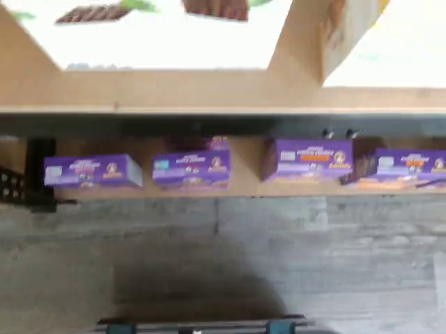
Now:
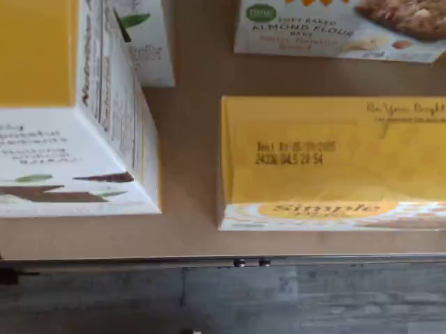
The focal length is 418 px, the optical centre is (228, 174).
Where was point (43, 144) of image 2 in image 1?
out of view
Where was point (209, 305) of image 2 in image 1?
[242, 234]
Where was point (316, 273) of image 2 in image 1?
[345, 206]
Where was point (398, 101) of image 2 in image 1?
out of view
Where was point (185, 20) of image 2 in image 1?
out of view
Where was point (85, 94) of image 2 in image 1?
out of view
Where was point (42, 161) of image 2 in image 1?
out of view
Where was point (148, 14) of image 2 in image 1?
out of view
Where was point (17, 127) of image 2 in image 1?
out of view
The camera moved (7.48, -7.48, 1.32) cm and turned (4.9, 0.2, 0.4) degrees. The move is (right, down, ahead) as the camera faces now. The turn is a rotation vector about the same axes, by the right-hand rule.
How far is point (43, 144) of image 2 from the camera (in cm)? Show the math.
Match in image 1: out of view, so can't triangulate
Depth by eye: about 12.3 cm
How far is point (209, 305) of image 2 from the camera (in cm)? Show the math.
Match in image 1: (242, 234)
Lens distortion: small
Corrected for the turn = (242, 234) rotated by (-4.9, -0.2, -0.4) degrees = (241, 271)
Disparity in y = 271 - 305 = -34 px
Pixels from centre = 271 - 174 = 97 px
Depth = (focal length * move down - pixels from centre * move ahead) / disparity = (418 * (-7.48) - 97 * 1.32) / (-34) = (-3126.64 - 128.04) / (-34) = -3254.68 / (-34) = 95.7 cm
